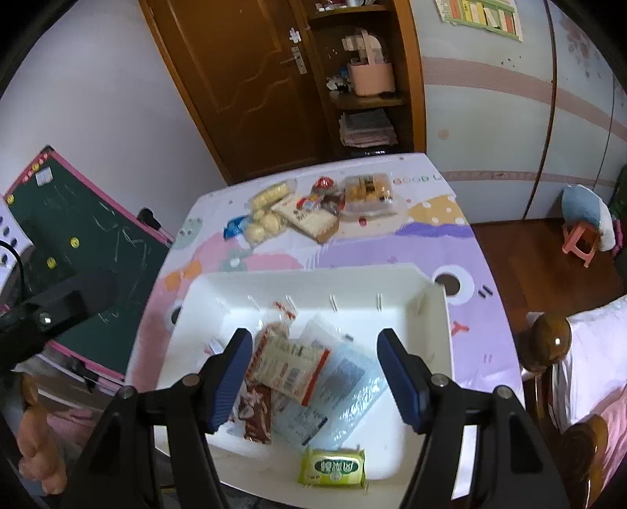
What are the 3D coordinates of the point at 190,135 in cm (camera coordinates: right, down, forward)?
(-81.5, -88.5, 124.5)

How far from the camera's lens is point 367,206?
394 mm

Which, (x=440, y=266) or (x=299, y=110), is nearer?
(x=440, y=266)

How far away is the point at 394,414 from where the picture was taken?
0.735 feet

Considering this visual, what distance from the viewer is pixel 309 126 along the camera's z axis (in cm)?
135.4

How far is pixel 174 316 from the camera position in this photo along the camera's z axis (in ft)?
1.294

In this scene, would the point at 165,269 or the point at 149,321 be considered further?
the point at 165,269

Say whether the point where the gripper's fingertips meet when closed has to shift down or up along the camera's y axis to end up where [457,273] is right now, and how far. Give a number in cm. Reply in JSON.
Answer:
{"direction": "up", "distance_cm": 3.1}

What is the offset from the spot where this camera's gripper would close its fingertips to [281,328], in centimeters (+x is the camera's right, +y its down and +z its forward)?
(-4.4, 4.1, 17.7)

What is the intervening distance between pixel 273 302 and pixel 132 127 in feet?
4.013

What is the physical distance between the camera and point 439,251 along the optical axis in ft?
1.103

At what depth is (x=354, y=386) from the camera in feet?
0.763

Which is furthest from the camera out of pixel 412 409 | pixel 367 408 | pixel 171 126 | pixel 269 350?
pixel 171 126

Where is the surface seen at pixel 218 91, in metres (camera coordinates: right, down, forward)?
(-0.612, -1.134, 1.121)

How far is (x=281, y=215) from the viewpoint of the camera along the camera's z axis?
0.431 metres

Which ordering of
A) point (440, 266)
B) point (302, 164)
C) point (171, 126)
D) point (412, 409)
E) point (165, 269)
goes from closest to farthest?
point (412, 409)
point (440, 266)
point (165, 269)
point (171, 126)
point (302, 164)

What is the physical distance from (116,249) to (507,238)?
5.879 ft

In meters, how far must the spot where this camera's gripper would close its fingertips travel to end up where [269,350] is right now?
0.156

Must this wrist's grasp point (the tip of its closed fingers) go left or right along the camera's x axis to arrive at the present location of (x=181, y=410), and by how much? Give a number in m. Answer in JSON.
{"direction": "left", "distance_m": 0.043}

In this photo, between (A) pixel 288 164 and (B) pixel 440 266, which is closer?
(B) pixel 440 266

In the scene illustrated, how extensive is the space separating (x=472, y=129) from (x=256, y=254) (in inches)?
38.89

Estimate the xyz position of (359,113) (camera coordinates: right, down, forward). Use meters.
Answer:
(0.262, -0.893, 1.146)

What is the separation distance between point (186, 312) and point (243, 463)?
214mm

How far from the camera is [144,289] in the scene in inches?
24.51

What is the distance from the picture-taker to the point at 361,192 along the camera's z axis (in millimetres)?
403

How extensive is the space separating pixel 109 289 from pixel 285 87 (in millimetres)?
1381

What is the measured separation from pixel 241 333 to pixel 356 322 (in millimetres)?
218
